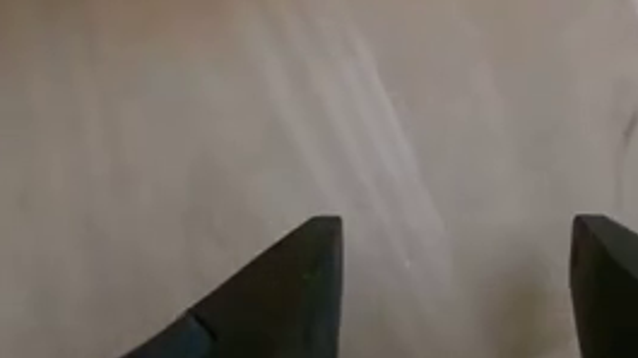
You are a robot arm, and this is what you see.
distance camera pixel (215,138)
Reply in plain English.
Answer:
Approximately 13.3 centimeters.
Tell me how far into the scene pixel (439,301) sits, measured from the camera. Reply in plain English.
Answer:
Depth: 12.6 centimeters.
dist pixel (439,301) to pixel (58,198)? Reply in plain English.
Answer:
It's about 6.4 centimeters.
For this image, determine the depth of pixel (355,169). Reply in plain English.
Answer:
That's 13.1 centimeters.
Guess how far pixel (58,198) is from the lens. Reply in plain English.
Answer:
Somewhere near 13.3 centimeters.
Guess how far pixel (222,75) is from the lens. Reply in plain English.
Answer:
About 13.5 centimeters from the camera.
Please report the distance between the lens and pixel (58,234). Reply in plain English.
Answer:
Close to 13.1 centimeters.
